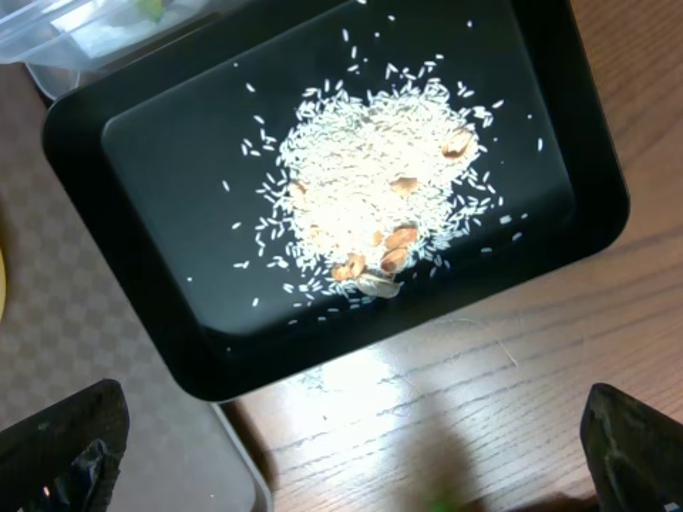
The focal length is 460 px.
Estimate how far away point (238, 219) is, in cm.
28.3
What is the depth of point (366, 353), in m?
0.307
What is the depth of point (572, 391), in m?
0.311
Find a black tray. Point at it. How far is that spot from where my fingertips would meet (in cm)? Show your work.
Where the fingertips would meet: pixel (347, 423), depth ≈ 9.5 cm
Black tray: pixel (145, 132), depth ≈ 27.2 cm
Forward = object depth - fingertip depth = 27.2 - 9.5 = 17.7 cm
Right of the fingertips ≈ -12.0 cm
Down from the fingertips ≈ -10.6 cm
Distance = √(forward² + right² + down²) = √(17.7² + (-12.0)² + (-10.6)²) = 23.9 cm
